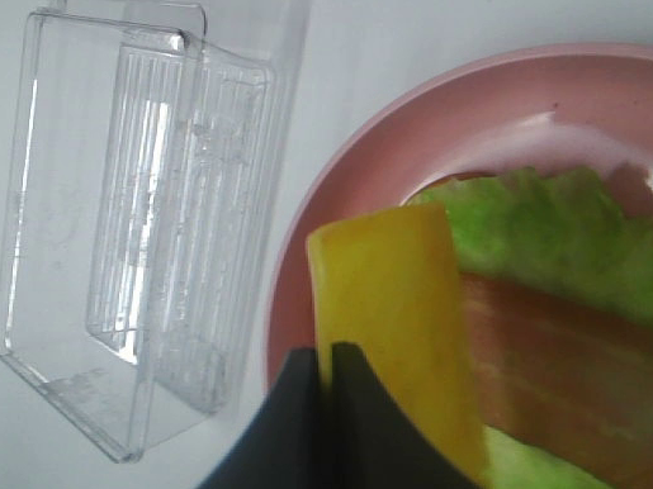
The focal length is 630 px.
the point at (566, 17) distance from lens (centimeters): 20
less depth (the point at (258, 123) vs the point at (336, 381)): point at (336, 381)
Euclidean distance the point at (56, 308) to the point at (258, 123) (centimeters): 20
